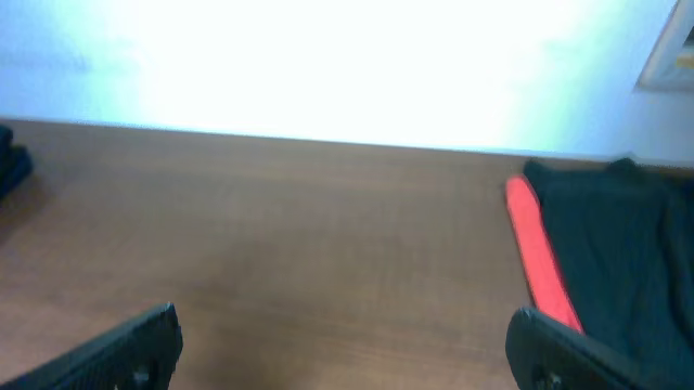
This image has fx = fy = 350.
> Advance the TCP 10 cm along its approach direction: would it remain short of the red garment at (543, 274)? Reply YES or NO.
YES
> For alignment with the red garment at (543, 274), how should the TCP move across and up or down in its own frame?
23.5 cm to the right / 18.8 cm down
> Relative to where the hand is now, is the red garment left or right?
right
